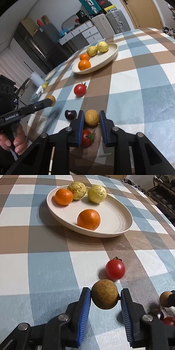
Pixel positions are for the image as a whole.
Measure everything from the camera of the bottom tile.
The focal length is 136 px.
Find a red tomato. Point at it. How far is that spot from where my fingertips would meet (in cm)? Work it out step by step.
Where the fingertips would meet: pixel (105, 292), depth ~ 13.1 cm
Red tomato: pixel (115, 269), depth ~ 19.1 cm
Ahead = object depth - fingertip depth = 19.1 - 13.1 = 6.0 cm
Right of the fingertips ~ 1.4 cm
Down from the fingertips ~ -1.7 cm
Total distance = sqrt(ahead**2 + right**2 + down**2) = sqrt(6.0**2 + 1.4**2 + (-1.7)**2) = 6.4 cm
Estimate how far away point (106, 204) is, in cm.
35.5
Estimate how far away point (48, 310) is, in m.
0.141
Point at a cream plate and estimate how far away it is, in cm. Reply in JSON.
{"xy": [120, 222], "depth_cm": 32.0}
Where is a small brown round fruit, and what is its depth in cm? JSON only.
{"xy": [105, 297], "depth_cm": 11.7}
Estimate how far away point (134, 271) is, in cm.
23.6
